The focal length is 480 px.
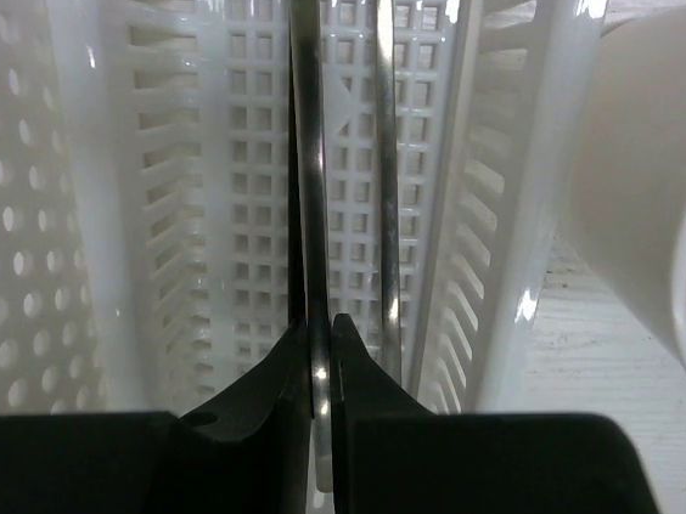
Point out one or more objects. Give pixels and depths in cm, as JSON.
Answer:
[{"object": "round beige cup", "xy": [668, 187], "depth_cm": 6.7}, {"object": "thin dark chopstick", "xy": [303, 151], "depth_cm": 12.8}, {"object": "white slatted oblong tray", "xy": [487, 212], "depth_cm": 12.2}]

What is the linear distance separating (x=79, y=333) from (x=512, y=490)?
11.0 centimetres

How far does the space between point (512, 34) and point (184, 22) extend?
82 mm

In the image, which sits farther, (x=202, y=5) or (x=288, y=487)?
(x=202, y=5)

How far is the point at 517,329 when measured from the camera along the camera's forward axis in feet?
0.375

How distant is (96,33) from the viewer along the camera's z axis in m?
0.099

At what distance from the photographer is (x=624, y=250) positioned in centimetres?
8.1

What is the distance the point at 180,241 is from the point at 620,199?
0.114 m

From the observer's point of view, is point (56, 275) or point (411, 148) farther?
point (411, 148)

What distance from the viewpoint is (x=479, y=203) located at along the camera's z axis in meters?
0.127

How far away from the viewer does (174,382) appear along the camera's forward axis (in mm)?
155

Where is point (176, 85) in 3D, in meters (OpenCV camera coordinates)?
(-0.045, -0.046, 0.129)

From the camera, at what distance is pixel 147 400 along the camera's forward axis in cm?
13.4

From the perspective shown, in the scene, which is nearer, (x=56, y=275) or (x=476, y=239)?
(x=56, y=275)

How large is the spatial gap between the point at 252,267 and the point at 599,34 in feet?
0.356

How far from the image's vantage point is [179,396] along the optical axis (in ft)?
0.521

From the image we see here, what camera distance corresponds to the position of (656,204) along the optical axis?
0.227ft

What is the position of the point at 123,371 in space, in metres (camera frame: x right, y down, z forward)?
(-0.058, 0.030, 0.125)
